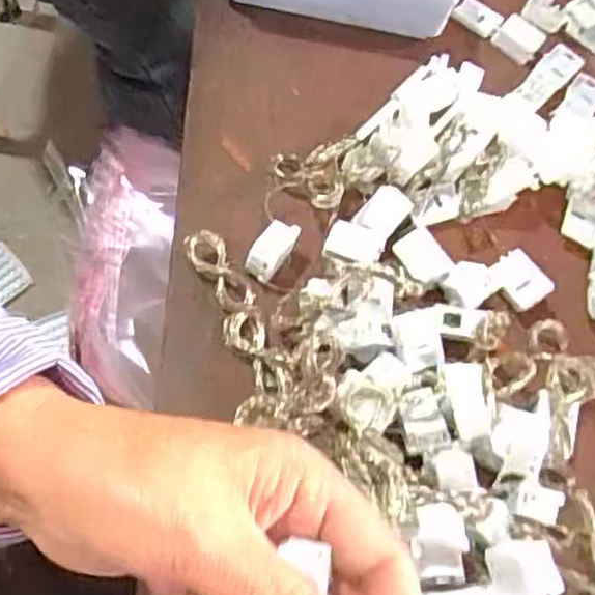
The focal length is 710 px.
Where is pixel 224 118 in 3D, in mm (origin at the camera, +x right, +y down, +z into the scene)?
(-43, -101, 403)

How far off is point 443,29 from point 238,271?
209 mm

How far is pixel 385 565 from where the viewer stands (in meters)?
0.228

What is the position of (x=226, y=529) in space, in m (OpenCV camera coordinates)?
(-0.021, 0.068, 0.208)

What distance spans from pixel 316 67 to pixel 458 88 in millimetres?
82

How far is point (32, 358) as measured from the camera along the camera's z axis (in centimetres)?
23.9

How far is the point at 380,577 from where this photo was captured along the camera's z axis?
0.744ft

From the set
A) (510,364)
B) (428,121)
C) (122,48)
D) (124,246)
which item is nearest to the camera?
(510,364)

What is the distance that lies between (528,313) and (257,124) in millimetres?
178

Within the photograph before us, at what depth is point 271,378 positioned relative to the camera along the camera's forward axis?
1.088 ft

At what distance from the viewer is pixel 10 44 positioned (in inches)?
54.09

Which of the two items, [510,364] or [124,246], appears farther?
[124,246]

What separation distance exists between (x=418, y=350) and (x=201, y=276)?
4.31 inches

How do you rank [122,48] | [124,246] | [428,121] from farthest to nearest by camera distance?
[124,246]
[122,48]
[428,121]

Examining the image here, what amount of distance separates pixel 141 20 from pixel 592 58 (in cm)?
43.8

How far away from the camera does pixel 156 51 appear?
27.68 inches

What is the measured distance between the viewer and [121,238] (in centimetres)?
81.0

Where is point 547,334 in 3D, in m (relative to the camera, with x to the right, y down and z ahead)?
(0.123, 0.019, 0.368)

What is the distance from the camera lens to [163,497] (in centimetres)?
20.9

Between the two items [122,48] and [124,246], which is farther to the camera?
[124,246]

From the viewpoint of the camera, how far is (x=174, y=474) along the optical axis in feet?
0.702

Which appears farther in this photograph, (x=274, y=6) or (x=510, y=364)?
(x=274, y=6)
